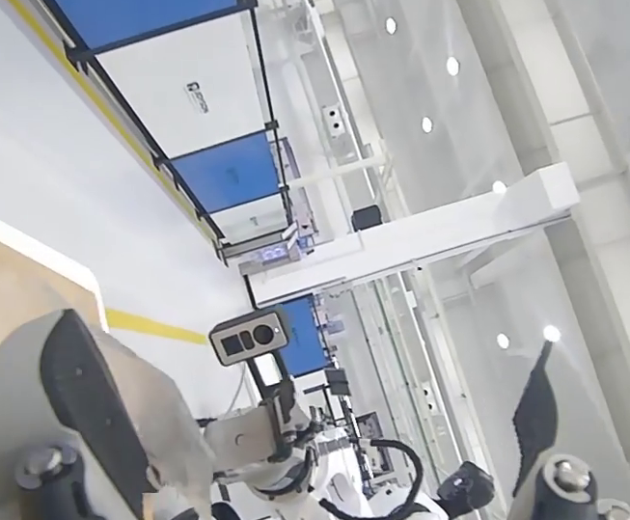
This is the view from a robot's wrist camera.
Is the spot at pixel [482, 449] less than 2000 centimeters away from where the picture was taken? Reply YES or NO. YES
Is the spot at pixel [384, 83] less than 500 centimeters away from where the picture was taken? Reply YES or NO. NO
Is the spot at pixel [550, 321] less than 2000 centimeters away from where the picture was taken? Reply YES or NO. YES
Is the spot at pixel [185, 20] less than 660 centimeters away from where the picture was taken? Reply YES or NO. YES
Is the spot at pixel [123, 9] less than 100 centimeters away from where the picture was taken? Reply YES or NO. NO
